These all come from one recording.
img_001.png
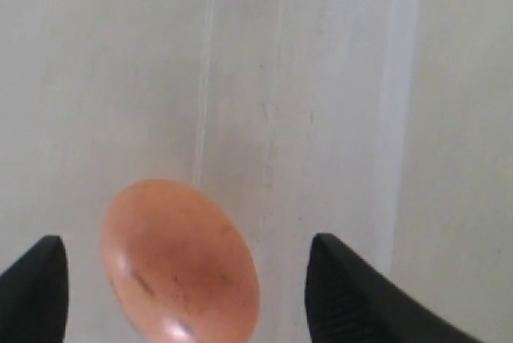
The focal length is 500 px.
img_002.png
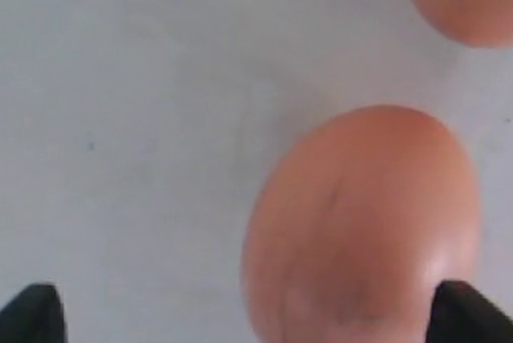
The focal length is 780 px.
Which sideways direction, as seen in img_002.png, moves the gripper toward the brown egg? right
